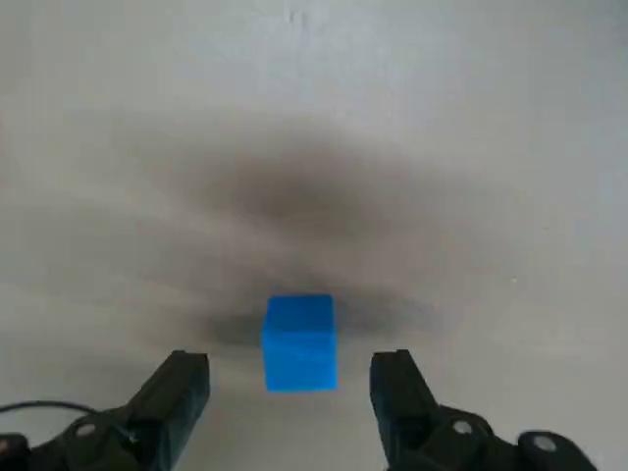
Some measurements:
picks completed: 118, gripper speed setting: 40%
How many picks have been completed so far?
118 picks have been completed.
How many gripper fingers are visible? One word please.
Two
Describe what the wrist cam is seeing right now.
A blue block sits on a plain, light greyish surface between two black gripper fingers at the bottom of the view. A soft dark shadow falls across the surface behind the block, and a thin black cable shows at the lower left.
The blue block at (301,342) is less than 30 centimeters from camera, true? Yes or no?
Yes.
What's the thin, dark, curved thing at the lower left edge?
It looks like a black cable running to the left gripper finger.
